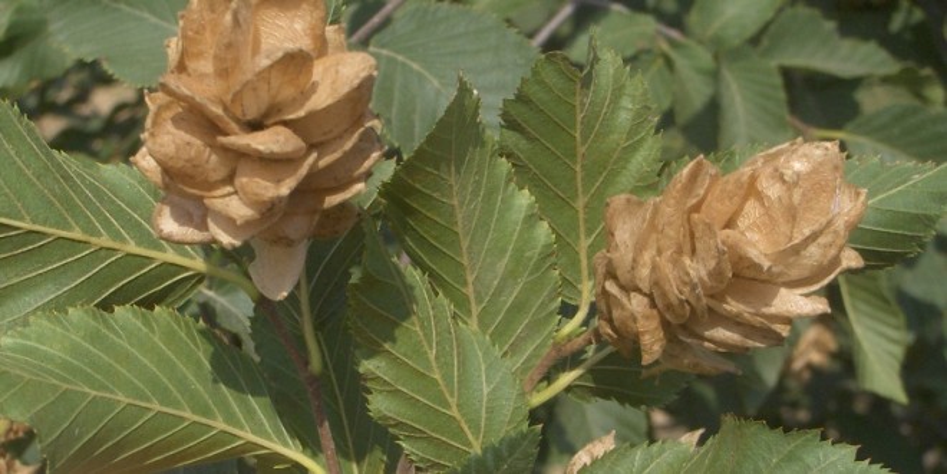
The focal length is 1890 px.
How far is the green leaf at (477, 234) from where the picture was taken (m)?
Approximately 0.296 m.
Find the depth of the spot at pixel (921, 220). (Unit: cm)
Approximately 31.3 cm.
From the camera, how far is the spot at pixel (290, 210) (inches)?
Approximately 10.4 in.
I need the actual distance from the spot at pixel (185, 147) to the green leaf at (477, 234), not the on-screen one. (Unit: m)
Approximately 0.057 m.
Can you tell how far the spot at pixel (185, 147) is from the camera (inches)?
Approximately 10.1 in.
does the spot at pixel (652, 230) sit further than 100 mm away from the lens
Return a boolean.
True
